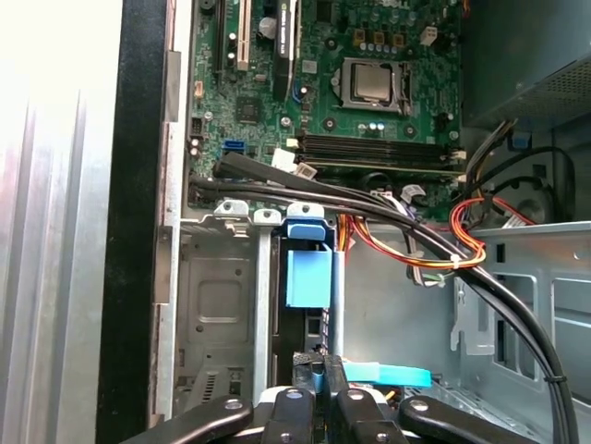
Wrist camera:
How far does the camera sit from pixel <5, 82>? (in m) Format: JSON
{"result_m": 0.304}
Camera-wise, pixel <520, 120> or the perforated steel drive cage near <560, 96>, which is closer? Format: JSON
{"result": "perforated steel drive cage near <560, 96>"}
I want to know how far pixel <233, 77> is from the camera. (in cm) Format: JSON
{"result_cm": 31.1}
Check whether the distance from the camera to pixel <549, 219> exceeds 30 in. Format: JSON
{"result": false}
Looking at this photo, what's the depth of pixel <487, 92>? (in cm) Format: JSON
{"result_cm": 31.5}
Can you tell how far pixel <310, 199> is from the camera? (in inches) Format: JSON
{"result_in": 9.6}
